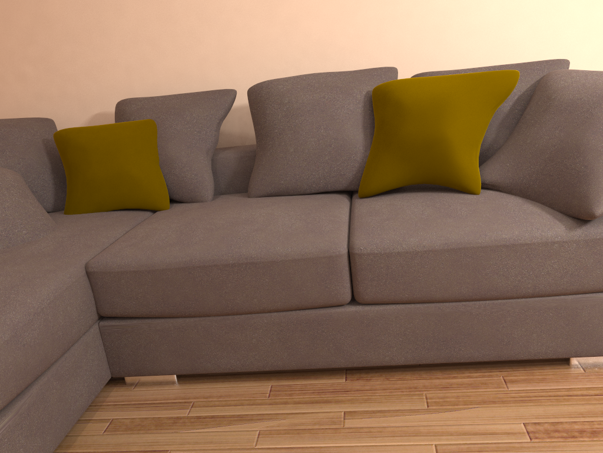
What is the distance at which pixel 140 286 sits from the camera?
1952 mm

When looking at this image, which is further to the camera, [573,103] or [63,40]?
[63,40]

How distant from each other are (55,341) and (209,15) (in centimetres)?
206

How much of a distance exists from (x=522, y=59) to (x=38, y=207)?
2627 mm

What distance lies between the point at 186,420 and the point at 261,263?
0.62m

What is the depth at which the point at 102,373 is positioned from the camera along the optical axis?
2043 mm

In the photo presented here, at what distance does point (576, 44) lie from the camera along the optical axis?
286cm

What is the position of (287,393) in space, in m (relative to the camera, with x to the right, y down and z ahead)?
(-0.05, 0.63, 1.96)

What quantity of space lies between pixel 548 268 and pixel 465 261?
0.28 metres

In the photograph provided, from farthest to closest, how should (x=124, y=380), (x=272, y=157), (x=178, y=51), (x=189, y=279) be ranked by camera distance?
(x=178, y=51)
(x=272, y=157)
(x=124, y=380)
(x=189, y=279)

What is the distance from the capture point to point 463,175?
6.92ft

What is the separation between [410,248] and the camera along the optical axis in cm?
180

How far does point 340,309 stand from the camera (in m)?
1.91

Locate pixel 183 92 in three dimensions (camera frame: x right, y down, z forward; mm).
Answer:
(-717, -810, 3173)

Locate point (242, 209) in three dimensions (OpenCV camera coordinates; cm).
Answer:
(-26, -7, 231)

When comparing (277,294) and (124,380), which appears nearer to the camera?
(277,294)

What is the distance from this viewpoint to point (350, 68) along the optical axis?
303cm

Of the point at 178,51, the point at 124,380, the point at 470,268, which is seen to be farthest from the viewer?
the point at 178,51

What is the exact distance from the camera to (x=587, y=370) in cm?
188

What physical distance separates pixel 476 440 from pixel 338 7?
91.5 inches

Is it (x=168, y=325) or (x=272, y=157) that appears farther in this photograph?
(x=272, y=157)

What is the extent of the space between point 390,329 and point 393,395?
0.23 meters

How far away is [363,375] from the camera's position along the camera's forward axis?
2.01 meters
